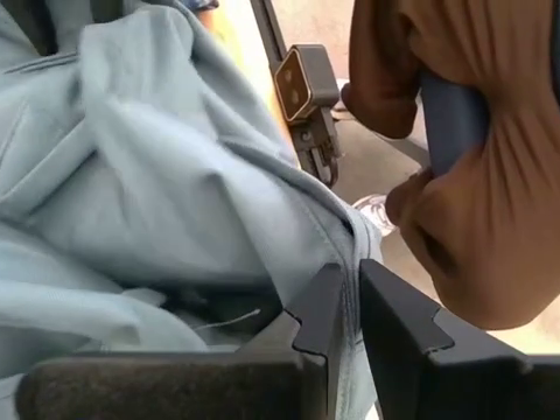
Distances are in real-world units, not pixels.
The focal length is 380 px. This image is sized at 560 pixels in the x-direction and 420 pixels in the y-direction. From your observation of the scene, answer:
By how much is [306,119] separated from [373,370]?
0.769 feet

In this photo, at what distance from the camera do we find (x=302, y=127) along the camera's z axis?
0.976 feet

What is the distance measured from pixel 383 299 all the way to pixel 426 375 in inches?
0.87

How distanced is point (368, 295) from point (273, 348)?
0.116ft

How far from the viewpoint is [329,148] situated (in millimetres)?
295

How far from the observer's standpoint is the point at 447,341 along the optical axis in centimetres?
5.9

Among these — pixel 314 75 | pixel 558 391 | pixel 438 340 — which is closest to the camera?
pixel 558 391

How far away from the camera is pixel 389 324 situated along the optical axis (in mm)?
73

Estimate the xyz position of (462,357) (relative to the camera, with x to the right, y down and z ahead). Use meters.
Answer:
(0.027, 0.022, 0.054)

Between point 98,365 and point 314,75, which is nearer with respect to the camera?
point 98,365

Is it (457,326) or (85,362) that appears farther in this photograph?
(457,326)

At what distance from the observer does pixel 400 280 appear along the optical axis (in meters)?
0.09

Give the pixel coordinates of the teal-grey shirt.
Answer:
[344,280]

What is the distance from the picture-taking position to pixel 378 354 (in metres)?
0.08

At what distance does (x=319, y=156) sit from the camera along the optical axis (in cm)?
30.1

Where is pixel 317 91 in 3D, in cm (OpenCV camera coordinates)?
(2.9, -8.8, 28.2)

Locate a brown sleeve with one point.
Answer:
(496, 175)

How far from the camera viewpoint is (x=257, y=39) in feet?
1.06

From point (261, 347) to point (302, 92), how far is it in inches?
9.78
